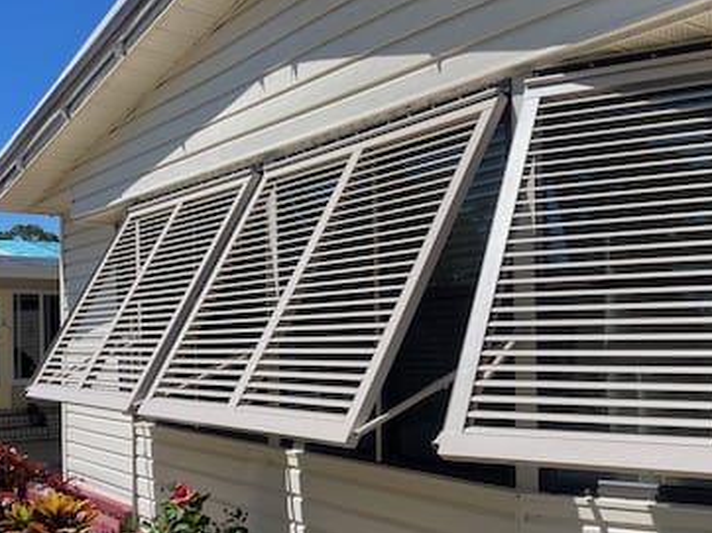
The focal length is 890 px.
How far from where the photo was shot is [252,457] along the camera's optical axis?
5603 millimetres

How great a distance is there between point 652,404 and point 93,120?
6155 millimetres

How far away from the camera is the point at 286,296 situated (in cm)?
427

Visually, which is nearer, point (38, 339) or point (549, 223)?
point (549, 223)

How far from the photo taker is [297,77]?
5363 mm

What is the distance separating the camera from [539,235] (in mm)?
3399

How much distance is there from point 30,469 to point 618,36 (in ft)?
25.8

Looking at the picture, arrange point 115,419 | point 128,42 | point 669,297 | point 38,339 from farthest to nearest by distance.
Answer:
point 38,339, point 115,419, point 128,42, point 669,297

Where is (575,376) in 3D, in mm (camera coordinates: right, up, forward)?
(792, -397, 3170)

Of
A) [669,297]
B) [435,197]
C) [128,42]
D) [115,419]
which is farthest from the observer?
[115,419]

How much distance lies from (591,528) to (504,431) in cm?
79

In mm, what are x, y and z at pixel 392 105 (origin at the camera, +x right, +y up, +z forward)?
(184, 796, 4500)

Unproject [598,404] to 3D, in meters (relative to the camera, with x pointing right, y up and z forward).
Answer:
(0.80, -0.45, 2.89)

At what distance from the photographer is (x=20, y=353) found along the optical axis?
17.4 metres

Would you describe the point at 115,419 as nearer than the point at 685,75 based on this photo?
No

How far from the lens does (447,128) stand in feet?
13.3

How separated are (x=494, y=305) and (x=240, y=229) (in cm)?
240

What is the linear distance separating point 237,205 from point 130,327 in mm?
1240

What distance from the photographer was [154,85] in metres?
7.19

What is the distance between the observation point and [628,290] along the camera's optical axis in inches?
119

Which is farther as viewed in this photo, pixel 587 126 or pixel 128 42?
pixel 128 42

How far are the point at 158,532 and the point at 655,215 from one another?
3.33m

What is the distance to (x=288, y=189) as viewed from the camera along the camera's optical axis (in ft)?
17.0
